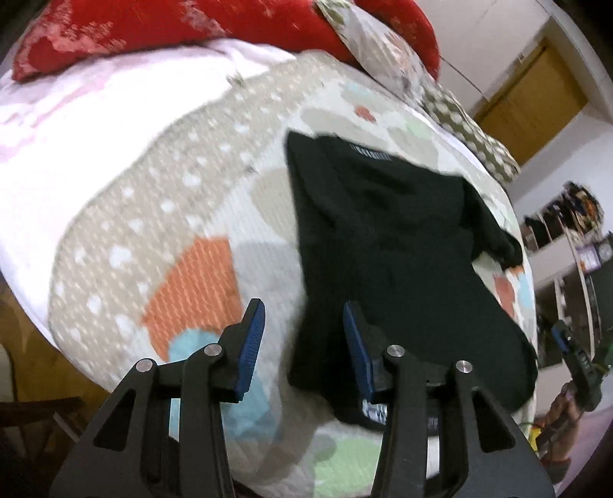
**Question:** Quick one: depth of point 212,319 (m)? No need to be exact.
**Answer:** 0.15 m from the camera.

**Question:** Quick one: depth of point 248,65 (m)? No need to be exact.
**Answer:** 0.35 m from the camera.

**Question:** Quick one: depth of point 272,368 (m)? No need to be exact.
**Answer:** 0.15 m from the camera.

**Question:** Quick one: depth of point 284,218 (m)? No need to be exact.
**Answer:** 0.21 m from the camera.

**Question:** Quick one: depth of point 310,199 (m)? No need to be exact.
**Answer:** 0.22 m from the camera.

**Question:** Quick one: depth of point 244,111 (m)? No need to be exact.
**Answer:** 0.25 m from the camera.

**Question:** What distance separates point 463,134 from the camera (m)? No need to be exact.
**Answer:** 0.53 m or so.

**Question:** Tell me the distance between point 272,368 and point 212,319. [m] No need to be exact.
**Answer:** Approximately 0.05 m.

